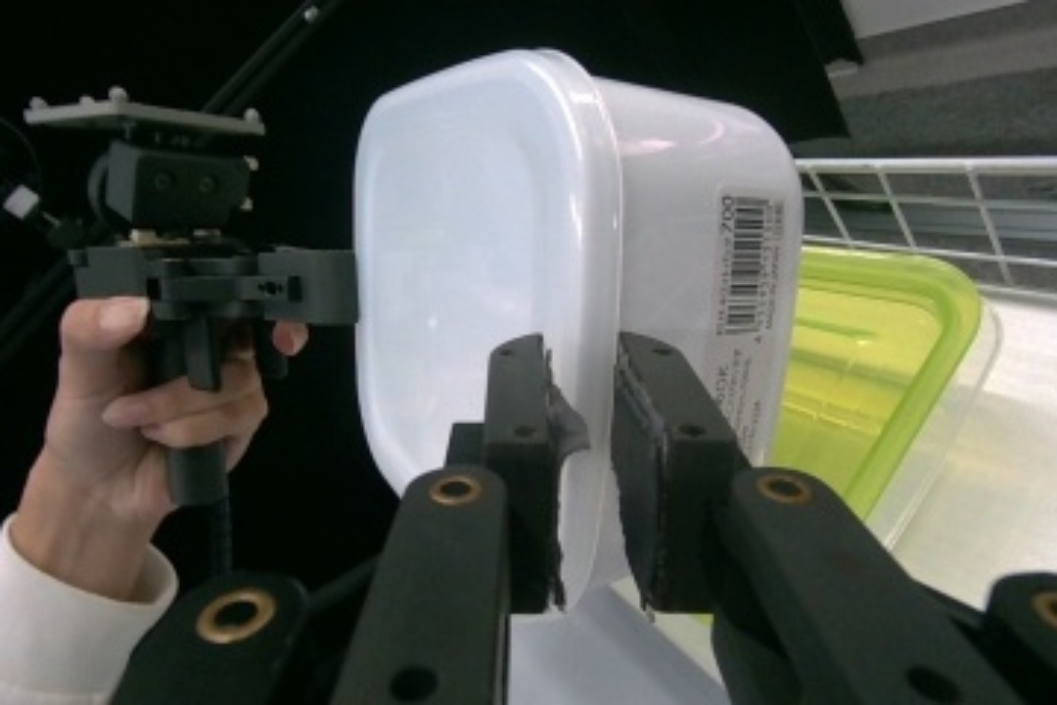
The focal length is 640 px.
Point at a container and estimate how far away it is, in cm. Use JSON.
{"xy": [579, 212], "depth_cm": 10.6}
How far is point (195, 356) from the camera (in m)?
0.24
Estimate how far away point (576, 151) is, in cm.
10.6
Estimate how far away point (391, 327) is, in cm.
20.2
